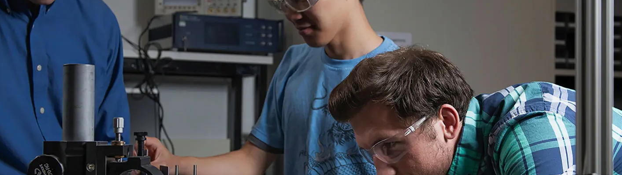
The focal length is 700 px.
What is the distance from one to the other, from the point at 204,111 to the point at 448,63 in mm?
2210

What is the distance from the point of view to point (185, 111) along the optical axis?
10.7 feet

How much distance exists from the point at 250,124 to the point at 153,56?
0.68 meters

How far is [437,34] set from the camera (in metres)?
2.94

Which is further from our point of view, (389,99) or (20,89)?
(20,89)

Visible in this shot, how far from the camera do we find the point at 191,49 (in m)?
2.80

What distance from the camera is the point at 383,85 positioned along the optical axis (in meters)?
1.19

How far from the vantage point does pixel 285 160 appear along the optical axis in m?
1.74

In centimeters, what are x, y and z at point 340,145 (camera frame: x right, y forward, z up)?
(7, 161, -13)

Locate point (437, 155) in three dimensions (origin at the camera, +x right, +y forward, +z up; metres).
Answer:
(0.22, 1.23, -0.12)

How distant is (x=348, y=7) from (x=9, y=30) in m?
0.72

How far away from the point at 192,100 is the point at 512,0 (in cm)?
151

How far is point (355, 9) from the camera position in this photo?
1.66 meters

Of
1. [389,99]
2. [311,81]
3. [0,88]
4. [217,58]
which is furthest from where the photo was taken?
[217,58]

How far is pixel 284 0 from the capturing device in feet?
5.18

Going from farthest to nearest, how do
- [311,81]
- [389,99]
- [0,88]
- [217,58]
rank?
[217,58] → [311,81] → [0,88] → [389,99]

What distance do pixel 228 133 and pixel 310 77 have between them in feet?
5.44

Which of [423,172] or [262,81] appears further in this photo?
[262,81]

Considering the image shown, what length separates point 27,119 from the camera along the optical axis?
4.72 ft

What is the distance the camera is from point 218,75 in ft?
10.2

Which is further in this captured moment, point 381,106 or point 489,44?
point 489,44

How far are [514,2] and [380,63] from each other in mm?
2042

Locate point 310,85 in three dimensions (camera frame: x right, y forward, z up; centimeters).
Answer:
(0, 169, 1)
